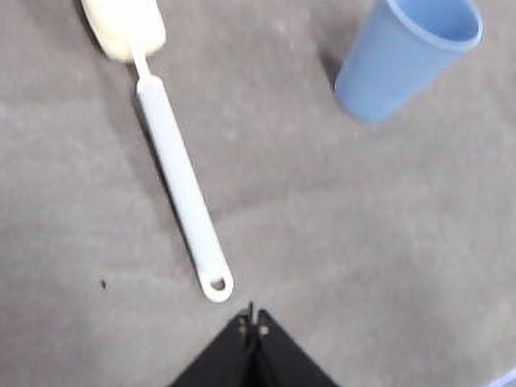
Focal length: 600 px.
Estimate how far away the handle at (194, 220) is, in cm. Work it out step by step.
True size: about 16.5 cm
Edge pixels: (144, 78), (223, 300)
Size in the image = sqrt((223 - 144)^2 + (300 - 78)^2) = 236 px
Depth = focal length * true size / size in the image = 600 * 16.5 / 236 = 41.9 cm
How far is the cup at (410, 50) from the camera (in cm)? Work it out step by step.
True size: about 6.7 cm
Edge pixels: (362, 27), (444, 67)
Size in the image = sqrt((444 - 362)^2 + (67 - 27)^2) = 91 px
Depth = focal length * true size / size in the image = 600 * 6.7 / 91 = 44.2 cm
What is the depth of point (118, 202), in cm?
39.2
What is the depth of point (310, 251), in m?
0.43
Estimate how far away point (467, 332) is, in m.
0.44
